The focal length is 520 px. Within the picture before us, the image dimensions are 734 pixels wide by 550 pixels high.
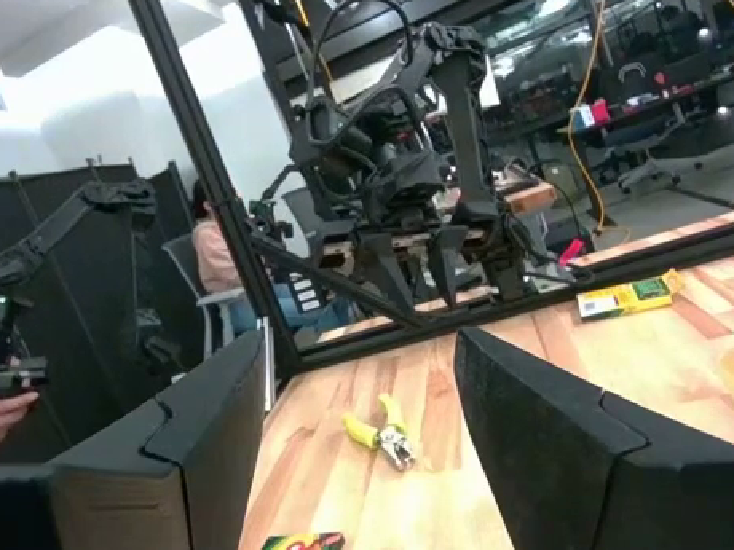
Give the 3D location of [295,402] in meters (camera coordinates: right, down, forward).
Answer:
(-0.099, 0.177, 0.716)

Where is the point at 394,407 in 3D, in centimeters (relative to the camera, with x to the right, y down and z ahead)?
(3.0, 15.0, 59.6)

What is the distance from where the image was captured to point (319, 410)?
667 mm

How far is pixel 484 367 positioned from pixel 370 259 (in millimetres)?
401

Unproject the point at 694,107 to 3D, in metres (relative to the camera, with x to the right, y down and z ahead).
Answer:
(2.310, -1.186, 3.855)

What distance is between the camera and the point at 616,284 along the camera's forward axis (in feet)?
2.357

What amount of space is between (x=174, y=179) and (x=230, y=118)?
646 millimetres

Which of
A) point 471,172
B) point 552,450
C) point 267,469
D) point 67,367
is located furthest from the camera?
point 67,367

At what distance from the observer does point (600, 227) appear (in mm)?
3604

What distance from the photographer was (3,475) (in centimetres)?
3.4

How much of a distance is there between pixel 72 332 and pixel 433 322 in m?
2.519

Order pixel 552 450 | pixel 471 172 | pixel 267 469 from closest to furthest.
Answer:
pixel 552 450, pixel 267 469, pixel 471 172

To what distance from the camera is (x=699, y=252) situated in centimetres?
69.6

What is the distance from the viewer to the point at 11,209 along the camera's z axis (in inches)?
96.43

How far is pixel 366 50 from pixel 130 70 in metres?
1.885

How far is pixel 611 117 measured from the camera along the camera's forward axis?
3725 mm

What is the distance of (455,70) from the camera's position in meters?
0.710

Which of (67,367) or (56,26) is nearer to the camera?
(67,367)

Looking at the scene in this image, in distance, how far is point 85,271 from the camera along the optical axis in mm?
2868

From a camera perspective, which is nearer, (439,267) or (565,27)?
(439,267)

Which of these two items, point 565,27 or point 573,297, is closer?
point 573,297

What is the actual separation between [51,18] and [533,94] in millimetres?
3450

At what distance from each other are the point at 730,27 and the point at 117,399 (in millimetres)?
4609
